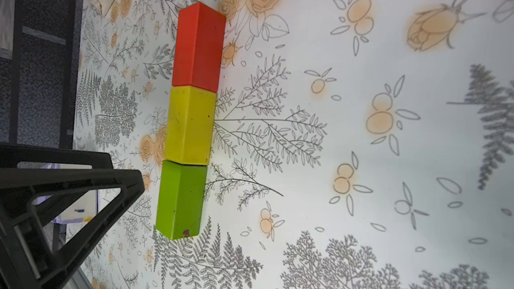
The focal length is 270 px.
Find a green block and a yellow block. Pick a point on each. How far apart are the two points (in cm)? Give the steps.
Green block: pixel (183, 179), depth ≈ 23.0 cm
Yellow block: pixel (191, 101), depth ≈ 22.1 cm
Offset in the image plane ≈ 6.0 cm
Depth offset = 23.0 - 22.1 = 0.9 cm
Total distance = √(offset in the image plane² + depth offset²) = √(6.0² + 0.9²) = 6.1 cm
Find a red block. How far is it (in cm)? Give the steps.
Location: (199, 23)
Edge pixels: (175, 43), (222, 48)
Apparent span = √((222 - 175)² + (48 - 43)²) = 47 px
Real span ≈ 3.9 cm
Distance = focal length · real span / apparent span = 270 · 3.9 / 47 = 22.4 cm
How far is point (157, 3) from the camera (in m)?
0.313
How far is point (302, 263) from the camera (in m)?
0.175
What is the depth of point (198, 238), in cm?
25.2
